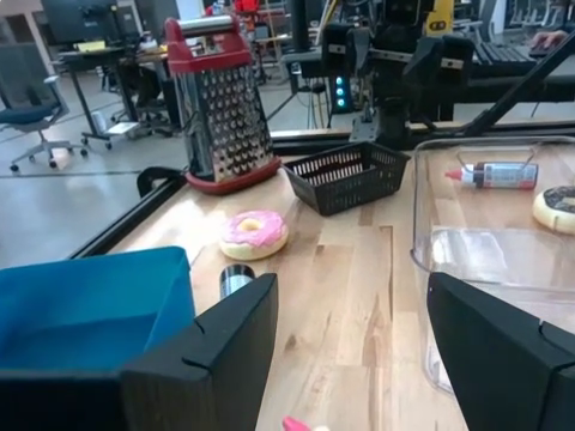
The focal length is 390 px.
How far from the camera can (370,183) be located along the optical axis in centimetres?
51.9

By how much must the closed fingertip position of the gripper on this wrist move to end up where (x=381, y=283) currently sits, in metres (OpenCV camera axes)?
(0.074, 0.047, 0.270)

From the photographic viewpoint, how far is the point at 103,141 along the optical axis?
14.682 feet

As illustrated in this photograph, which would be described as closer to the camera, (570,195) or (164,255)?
(164,255)

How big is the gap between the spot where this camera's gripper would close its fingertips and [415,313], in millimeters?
255

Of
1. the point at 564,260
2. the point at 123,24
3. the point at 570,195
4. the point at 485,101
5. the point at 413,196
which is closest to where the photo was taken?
the point at 564,260

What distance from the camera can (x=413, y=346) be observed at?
0.990 feet

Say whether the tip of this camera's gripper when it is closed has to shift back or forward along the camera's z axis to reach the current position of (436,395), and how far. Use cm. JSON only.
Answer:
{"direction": "forward", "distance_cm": 15.3}

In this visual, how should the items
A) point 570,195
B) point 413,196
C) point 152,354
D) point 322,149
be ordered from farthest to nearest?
point 322,149, point 413,196, point 570,195, point 152,354

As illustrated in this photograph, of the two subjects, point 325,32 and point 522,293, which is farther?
point 325,32

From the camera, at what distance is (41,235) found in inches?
106.90

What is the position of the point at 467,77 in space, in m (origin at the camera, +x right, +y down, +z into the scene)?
(0.222, -0.171, 0.460)

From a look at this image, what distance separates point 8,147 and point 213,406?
576.3 centimetres

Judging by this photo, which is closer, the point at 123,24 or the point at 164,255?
the point at 164,255

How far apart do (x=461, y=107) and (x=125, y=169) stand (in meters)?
3.346

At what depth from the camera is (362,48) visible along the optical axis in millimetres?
457

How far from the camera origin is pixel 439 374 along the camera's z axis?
0.275 meters

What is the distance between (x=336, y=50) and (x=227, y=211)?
0.269 m

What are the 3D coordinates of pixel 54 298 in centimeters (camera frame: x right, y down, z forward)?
(-22.0, 7.9, 38.4)

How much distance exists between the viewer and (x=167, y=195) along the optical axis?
655 mm

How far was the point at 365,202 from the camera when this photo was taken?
0.534m

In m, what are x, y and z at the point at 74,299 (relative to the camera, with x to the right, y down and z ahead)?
(-0.202, 0.081, 0.385)

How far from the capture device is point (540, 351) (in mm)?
59

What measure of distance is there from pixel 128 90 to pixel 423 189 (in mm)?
4292

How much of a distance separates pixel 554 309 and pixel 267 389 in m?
0.248

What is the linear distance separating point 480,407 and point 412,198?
477 mm

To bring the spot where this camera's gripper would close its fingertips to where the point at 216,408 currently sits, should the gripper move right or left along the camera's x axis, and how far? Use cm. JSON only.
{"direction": "left", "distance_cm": 3.0}
